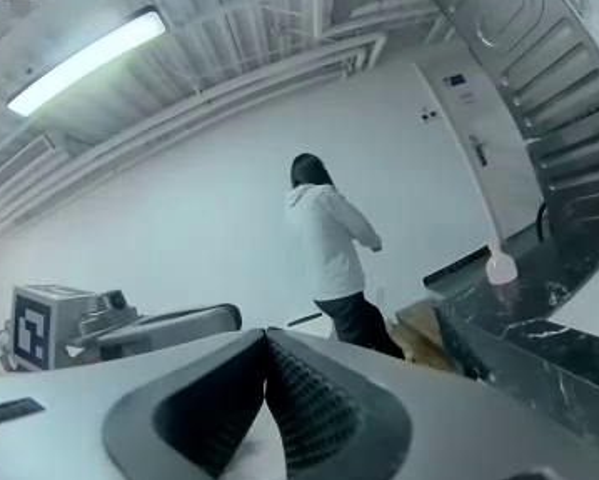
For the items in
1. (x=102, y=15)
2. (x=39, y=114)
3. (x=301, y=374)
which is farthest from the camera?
(x=39, y=114)

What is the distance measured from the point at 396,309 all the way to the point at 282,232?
1283 millimetres

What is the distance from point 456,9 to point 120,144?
270.9 cm

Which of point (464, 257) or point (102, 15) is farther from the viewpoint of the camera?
point (464, 257)

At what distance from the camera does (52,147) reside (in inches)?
58.99

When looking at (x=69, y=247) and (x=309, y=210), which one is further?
(x=69, y=247)

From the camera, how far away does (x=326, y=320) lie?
81.20 inches

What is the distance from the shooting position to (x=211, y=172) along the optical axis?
2.272 metres

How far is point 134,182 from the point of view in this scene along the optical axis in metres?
2.276

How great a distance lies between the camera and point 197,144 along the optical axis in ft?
7.412

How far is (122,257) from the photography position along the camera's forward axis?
2307 millimetres

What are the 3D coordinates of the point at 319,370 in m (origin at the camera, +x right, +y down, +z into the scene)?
(0.007, 0.044, 0.082)

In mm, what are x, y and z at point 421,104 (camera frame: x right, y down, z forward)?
(1287, -1344, 2250)

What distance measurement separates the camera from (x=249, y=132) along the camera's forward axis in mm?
2254

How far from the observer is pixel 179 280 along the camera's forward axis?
231.5cm

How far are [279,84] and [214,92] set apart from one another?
67.3 cm

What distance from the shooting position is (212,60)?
176.8 cm

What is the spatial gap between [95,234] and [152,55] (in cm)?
201.8

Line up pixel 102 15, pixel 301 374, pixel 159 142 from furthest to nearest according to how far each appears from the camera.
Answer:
pixel 159 142
pixel 102 15
pixel 301 374

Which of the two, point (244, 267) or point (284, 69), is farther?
point (244, 267)

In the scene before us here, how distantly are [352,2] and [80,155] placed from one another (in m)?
2.974

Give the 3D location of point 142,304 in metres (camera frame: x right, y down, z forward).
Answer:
(-1.600, 0.715, 2.322)

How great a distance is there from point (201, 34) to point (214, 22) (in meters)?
0.144
